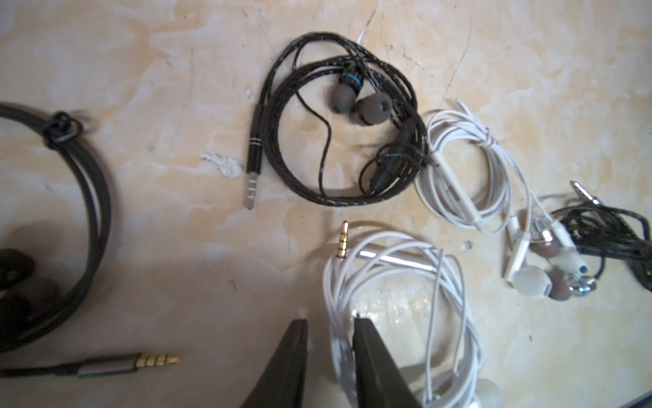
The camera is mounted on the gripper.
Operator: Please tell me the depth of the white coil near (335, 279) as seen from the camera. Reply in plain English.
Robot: Estimated at 98 millimeters.
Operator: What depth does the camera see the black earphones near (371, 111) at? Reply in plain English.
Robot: The camera is 96 millimeters from the black earphones near (371, 111).
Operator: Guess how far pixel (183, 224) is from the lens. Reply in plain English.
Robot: Close to 93 millimeters.
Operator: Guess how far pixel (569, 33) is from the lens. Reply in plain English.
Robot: 159 millimeters.
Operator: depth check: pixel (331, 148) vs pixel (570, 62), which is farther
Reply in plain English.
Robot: I'd go with pixel (570, 62).
